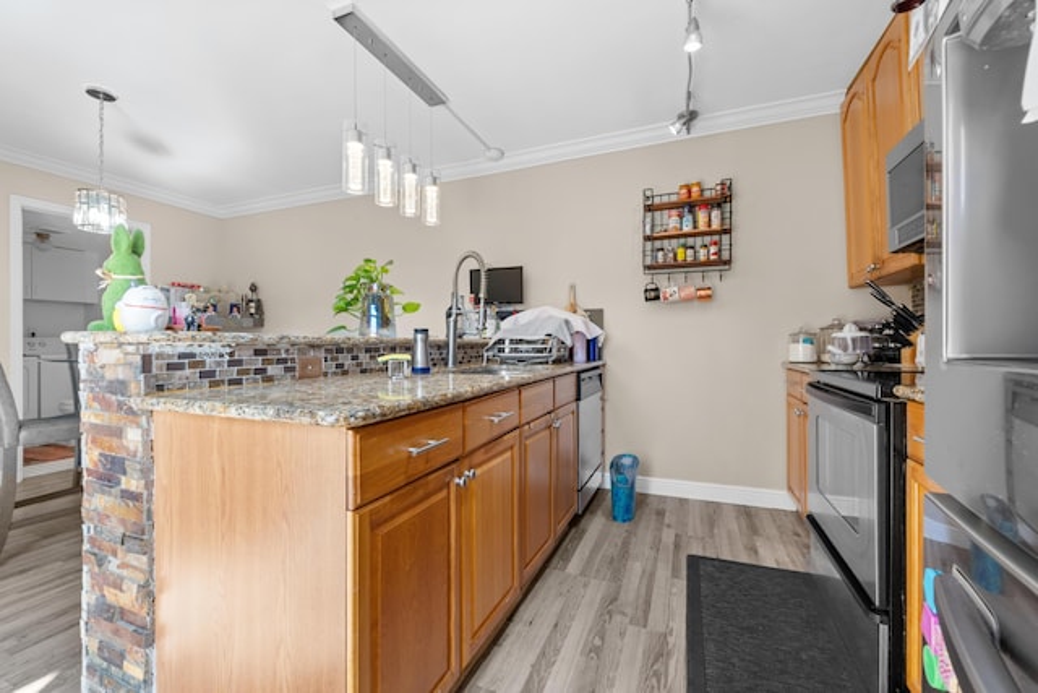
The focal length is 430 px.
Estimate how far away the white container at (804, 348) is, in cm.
250.6
